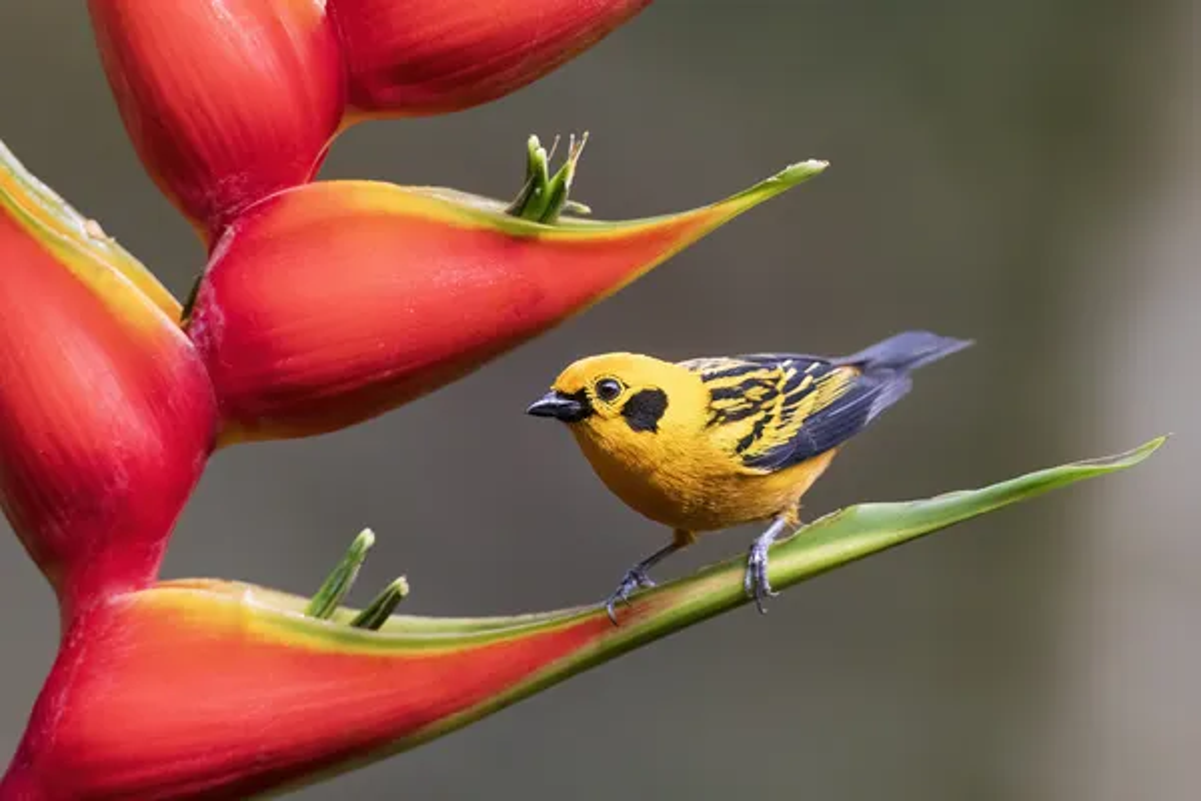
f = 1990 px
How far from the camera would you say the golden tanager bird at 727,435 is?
62.4 centimeters
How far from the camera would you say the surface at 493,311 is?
47.3 centimeters
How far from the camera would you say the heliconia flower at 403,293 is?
47.0 centimeters
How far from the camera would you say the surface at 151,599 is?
47.4 centimeters
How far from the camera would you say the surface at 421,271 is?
47.2 centimeters
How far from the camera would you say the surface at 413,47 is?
48.9 centimeters
